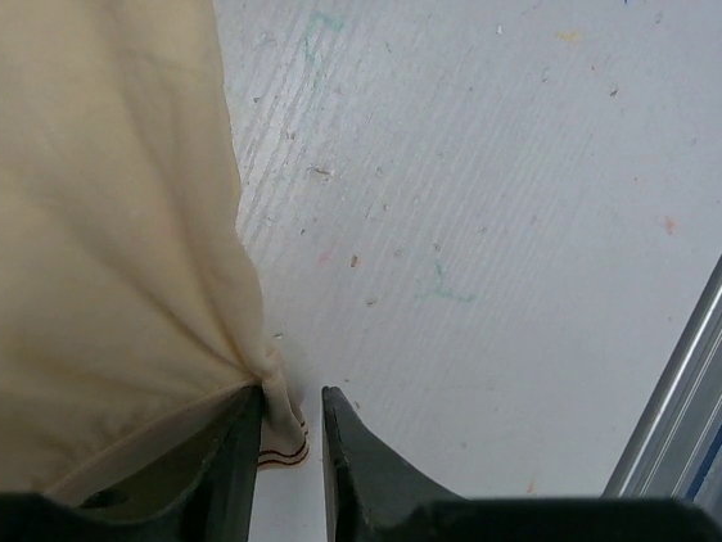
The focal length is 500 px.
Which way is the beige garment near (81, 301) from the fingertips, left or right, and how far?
Left: 4.8 cm
